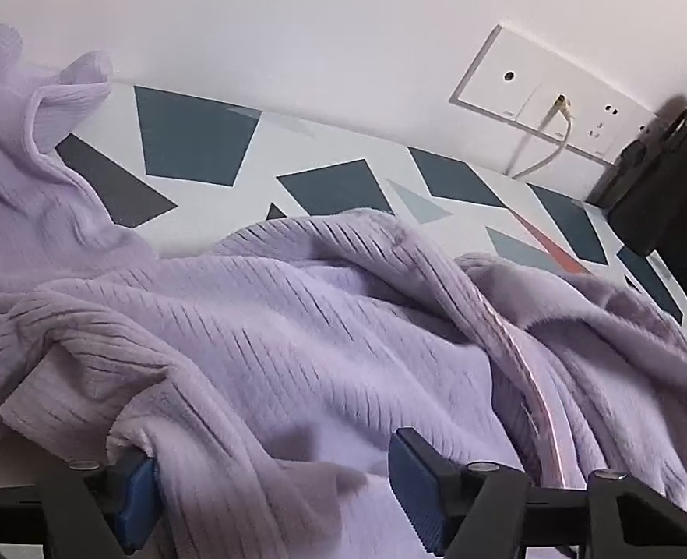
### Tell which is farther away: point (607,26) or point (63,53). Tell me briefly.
Point (607,26) sits farther back.

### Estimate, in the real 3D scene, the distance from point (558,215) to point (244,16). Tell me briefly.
Roughly 423 mm.

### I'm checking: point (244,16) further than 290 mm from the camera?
Yes.

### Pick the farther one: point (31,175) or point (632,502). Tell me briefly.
Looks like point (31,175).

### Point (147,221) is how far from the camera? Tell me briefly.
Estimated at 337 mm.

